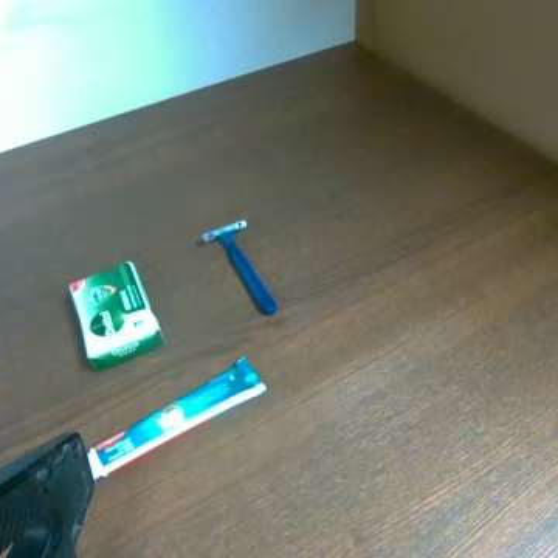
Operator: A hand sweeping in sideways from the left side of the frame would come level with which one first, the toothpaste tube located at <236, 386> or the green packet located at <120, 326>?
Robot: the green packet
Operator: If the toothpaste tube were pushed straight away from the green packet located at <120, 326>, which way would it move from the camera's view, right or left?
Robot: right
